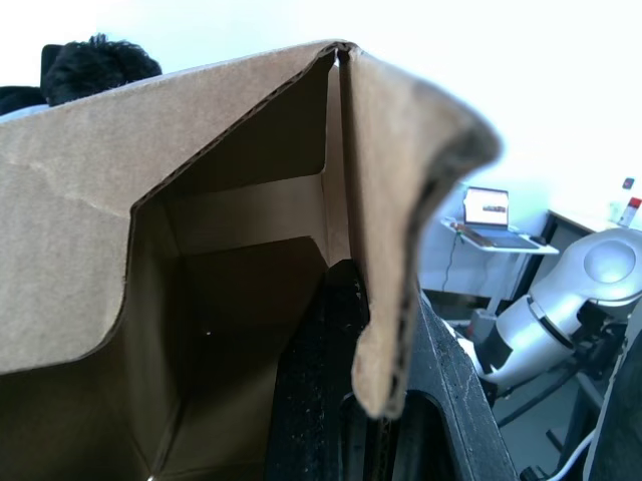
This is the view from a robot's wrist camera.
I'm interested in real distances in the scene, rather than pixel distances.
I want to know how far the spot at 154,460 is from the spot at 76,298.
Answer:
7 cm
What is the distance between the camera and the spot at 577,288?
Answer:
34 cm
Camera distance of the spot at 103,186?
Answer:
5 cm
